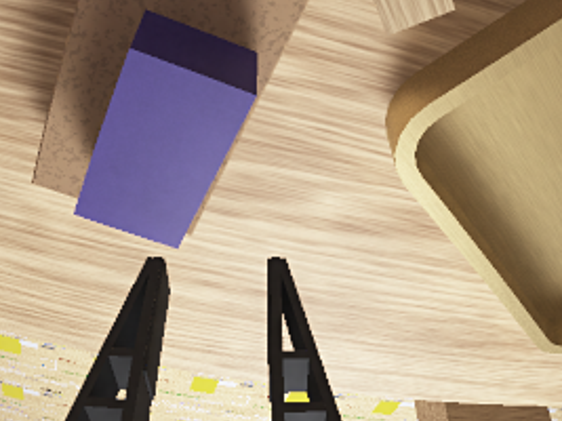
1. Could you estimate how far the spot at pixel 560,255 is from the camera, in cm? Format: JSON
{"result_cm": 30.5}
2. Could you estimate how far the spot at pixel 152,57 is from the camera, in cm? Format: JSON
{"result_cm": 16.4}
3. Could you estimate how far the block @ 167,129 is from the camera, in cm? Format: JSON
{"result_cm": 18.1}
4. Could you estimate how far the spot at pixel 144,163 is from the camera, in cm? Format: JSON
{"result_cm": 18.9}
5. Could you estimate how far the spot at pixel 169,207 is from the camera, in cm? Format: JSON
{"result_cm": 20.2}
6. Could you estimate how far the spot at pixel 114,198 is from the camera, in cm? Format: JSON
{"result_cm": 19.9}
